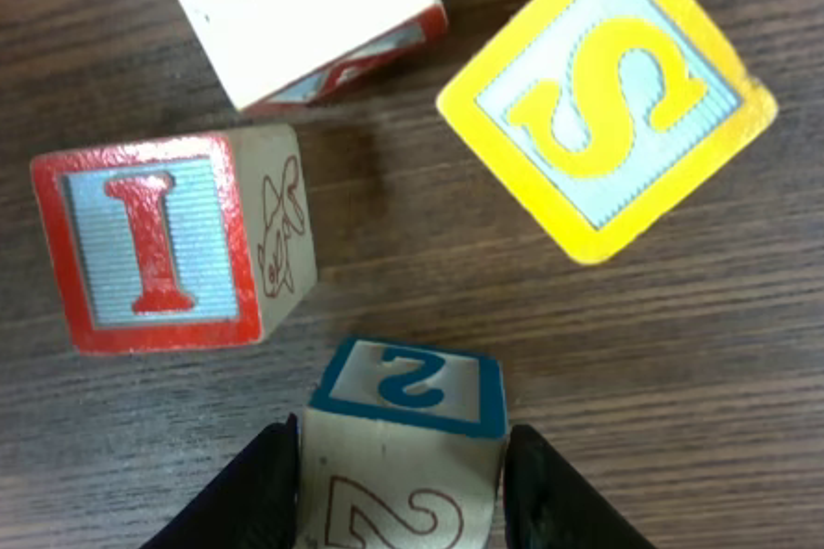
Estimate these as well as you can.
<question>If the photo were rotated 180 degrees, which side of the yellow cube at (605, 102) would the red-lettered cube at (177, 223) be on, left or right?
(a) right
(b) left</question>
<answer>(a) right</answer>
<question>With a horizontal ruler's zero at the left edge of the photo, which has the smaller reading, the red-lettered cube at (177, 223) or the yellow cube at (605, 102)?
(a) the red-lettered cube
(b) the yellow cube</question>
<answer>(a) the red-lettered cube</answer>
